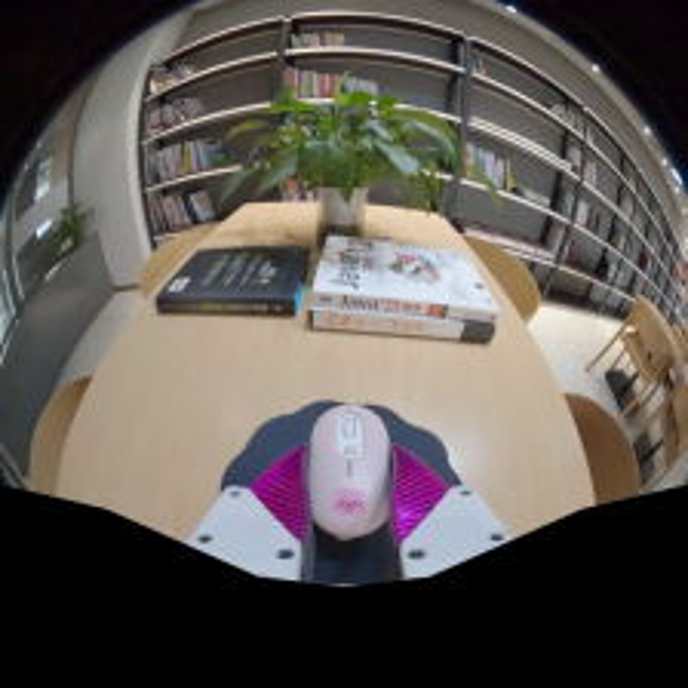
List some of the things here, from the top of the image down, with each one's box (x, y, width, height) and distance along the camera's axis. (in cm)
white book: [187, 190, 28, 34], 165.0 cm
wooden chair: [138, 224, 80, 74], 64.2 cm
wooden chair: [464, 237, 77, 85], 67.8 cm
white book: [310, 237, 191, 85], 37.5 cm
black book: [157, 246, 153, 67], 40.0 cm
white book: [310, 307, 185, 34], 35.3 cm

